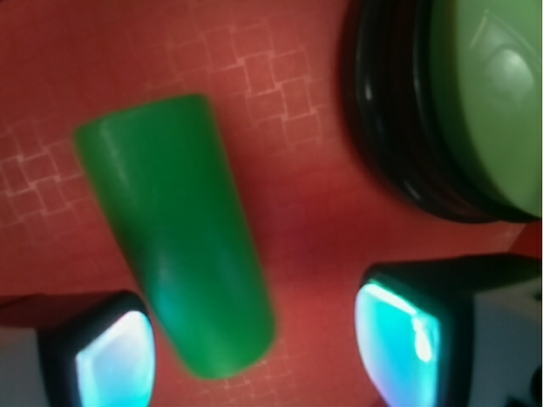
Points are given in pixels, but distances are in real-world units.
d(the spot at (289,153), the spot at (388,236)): 42 mm
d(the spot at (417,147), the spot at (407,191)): 14 mm
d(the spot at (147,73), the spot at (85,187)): 34 mm
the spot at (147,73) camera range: 67 mm
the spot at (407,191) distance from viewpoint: 74 mm
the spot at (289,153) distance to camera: 77 mm
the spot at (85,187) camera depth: 73 mm
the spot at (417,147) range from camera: 64 mm
